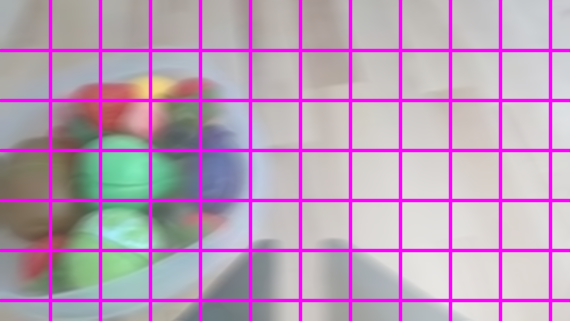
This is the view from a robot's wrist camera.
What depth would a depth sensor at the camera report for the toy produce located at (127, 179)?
266 millimeters
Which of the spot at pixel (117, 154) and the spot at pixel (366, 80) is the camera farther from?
The spot at pixel (366, 80)
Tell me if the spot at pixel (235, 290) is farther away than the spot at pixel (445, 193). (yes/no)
No
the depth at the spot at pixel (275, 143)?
330 millimeters
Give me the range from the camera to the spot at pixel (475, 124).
332 millimeters
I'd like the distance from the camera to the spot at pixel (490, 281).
266 millimeters
